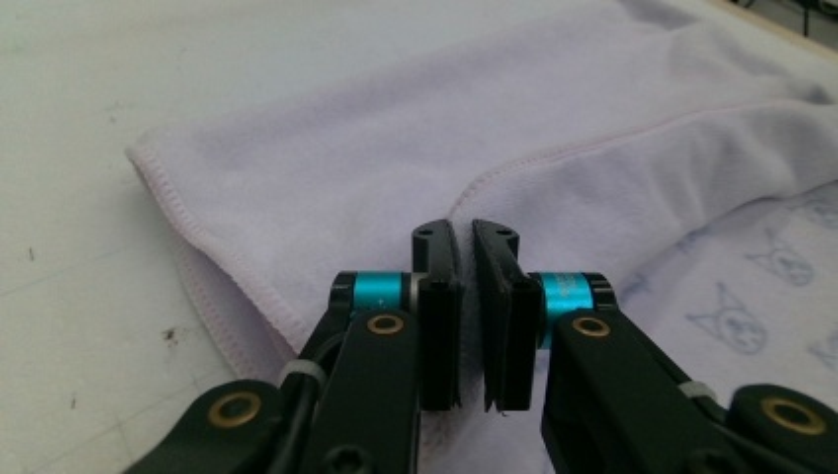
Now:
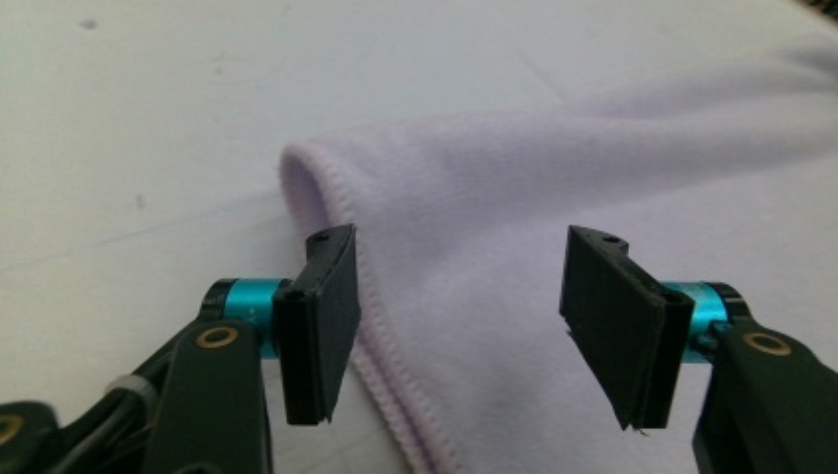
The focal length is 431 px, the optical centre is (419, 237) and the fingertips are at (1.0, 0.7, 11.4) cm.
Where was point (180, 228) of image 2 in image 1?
[74, 273]
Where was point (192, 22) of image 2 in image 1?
[87, 76]
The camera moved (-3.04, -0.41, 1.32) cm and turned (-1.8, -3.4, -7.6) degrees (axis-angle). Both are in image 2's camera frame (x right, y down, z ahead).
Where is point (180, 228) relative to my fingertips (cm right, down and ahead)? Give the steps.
Same point in image 1: (74, 273)
Lens distortion: small
With the camera's turn undone = (74, 273) rotated by (1.8, 3.4, 7.6) degrees = (113, 216)
Shift in x = 113 - 180 = -67 px
Pixels from centre = 113 - 419 = -306 px
Depth = (focal length × move right - pixels from centre × move ahead) / shift = (431 × (-3.04) - (-306) × 1.32) / (-67) = (-1310.24 - (-403.92)) / (-67) = -906.32 / (-67) = 13.5 cm
Right of the camera = (x - centre x) × depth / focal length = (180 - 419) × 13.5 / 431 = -7.5 cm
Down from the camera = (y - centre y) × depth / focal length = (228 - 237) × 13.5 / 431 = -0.3 cm
From the fingertips = (right, down, depth) - fingertips = (-7.5, -0.3, 13.5) - (1.0, 0.7, 11.4) = (-8.5, -1.0, 2.1) cm
Between the fingers? no
